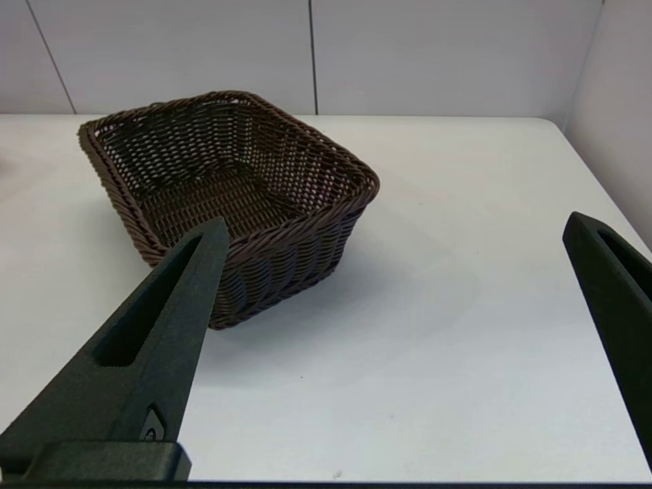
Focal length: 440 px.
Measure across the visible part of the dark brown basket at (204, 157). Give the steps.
Actual size ≈ 20.3 cm
Opposite edges: (132, 239), (325, 136)
Size in the image = √((325 − 132)² + (239 − 136)²) = 219 px
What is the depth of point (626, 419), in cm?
31.4
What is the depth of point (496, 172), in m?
0.578
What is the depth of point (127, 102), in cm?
71.5
